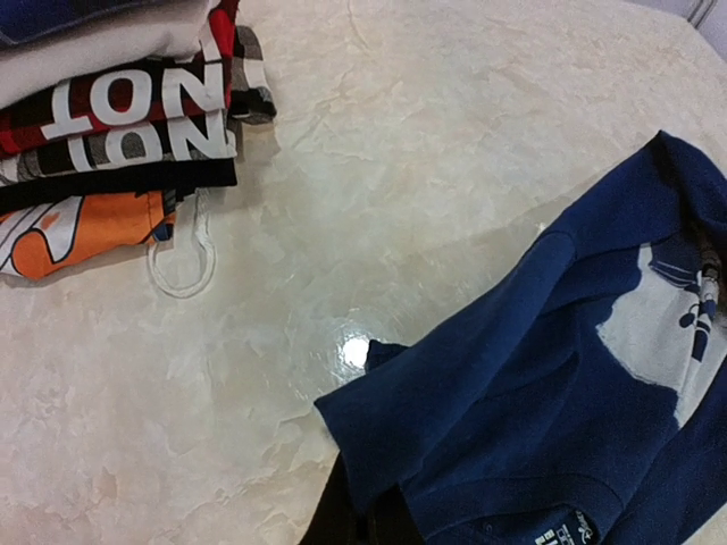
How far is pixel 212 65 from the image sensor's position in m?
0.174

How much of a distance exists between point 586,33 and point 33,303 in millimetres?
634

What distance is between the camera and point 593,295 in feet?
0.705

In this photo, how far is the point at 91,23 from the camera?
0.122 meters

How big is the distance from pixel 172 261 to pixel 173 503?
0.153 metres

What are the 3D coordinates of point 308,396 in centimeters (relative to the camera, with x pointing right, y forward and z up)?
(-2.9, 20.8, -7.3)

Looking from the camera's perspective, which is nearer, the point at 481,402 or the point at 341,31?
the point at 481,402

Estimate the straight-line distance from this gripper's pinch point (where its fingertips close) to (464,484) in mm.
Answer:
114

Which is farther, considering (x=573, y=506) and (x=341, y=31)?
(x=341, y=31)

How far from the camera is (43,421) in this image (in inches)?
7.40

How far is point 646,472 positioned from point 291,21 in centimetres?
47.4

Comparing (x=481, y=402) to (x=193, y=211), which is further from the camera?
(x=193, y=211)

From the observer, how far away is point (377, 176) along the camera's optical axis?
0.264 m

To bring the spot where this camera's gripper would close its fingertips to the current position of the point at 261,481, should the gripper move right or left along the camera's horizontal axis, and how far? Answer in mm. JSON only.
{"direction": "left", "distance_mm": 55}

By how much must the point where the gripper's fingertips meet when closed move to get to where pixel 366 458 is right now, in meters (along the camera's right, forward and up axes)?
(0.001, -0.009, 0.007)

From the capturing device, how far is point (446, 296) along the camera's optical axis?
0.233 m

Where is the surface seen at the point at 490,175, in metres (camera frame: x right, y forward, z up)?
(0.095, 0.269, 0.067)

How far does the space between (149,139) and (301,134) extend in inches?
4.78

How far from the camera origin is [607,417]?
7.23 inches

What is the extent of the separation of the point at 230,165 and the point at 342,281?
101 mm

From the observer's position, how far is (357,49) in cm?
31.8

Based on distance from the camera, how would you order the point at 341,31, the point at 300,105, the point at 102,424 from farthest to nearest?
the point at 341,31
the point at 300,105
the point at 102,424

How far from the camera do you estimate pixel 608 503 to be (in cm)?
14.9

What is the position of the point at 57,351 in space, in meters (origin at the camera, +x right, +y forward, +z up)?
(-0.210, 0.207, -0.059)

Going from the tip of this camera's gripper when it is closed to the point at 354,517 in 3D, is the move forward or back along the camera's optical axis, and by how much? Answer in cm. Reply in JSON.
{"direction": "back", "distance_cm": 2.6}

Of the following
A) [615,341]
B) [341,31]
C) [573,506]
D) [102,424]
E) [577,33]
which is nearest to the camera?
[573,506]

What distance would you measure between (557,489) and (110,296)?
295mm
